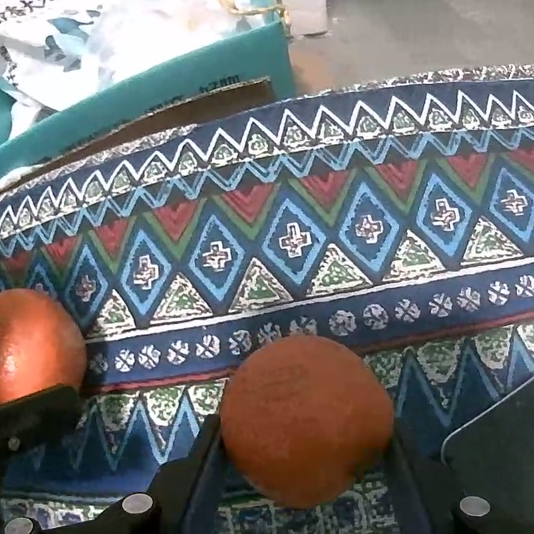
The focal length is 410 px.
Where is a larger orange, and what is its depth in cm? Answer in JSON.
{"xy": [305, 413], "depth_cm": 8.9}
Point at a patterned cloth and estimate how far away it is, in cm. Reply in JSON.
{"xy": [475, 227], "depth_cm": 17.4}
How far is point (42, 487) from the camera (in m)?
0.159
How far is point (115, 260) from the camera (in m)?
0.189
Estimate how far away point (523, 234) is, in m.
0.168
